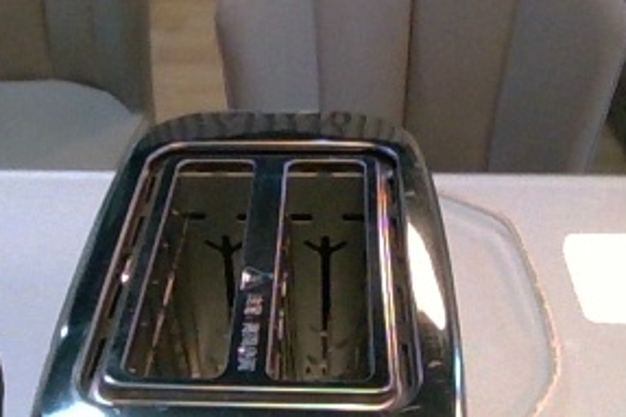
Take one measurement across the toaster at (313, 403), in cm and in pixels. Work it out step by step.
Real size ≈ 14.8 cm
Opposite edges: (35, 403), (463, 403)
Size in pixels = 463 - 35 = 428 px
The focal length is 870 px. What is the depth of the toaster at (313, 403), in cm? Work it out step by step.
Depth = focal length × real size / size in pixels = 870 × 14.8 / 428 = 30.1 cm
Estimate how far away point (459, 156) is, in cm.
118.2
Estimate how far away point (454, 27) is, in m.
1.113
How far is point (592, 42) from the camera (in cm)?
102.3
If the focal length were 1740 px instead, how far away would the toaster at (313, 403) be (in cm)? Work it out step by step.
Depth = focal length × real size / size in pixels = 1740 × 14.8 / 428 = 60.2 cm
